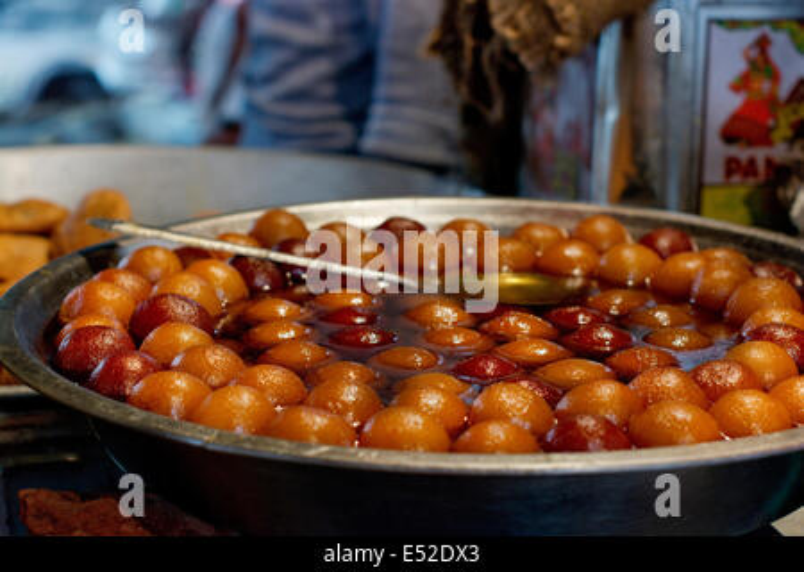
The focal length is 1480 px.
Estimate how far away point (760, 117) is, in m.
1.12
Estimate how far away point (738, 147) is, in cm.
113.0
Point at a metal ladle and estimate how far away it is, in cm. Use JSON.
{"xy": [502, 283], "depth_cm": 98.2}
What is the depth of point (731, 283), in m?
0.93
